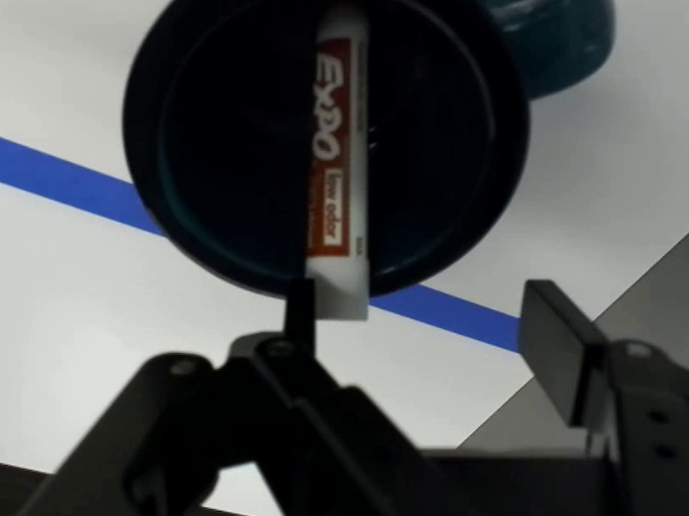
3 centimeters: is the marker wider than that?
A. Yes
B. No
B
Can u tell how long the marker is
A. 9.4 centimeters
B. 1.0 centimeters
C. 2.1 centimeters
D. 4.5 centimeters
A
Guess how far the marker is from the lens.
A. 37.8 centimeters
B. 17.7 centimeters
B
